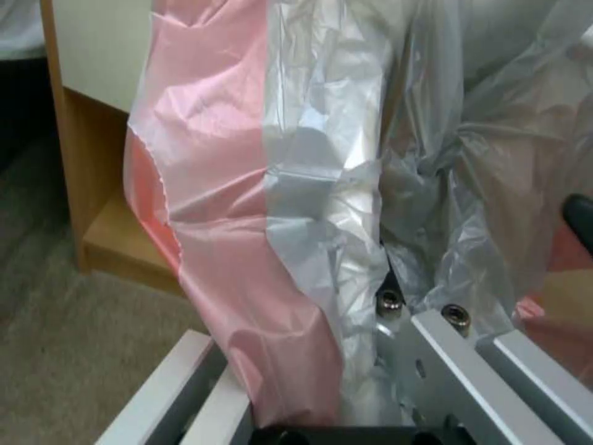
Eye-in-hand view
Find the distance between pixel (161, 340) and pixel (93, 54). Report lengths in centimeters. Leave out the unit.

34.2

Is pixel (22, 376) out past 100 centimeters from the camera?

No.

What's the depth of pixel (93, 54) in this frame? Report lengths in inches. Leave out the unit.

13.3

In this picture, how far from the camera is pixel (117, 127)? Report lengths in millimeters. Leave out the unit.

511

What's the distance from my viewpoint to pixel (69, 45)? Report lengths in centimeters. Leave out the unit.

33.5

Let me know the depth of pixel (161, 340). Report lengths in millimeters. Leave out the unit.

512

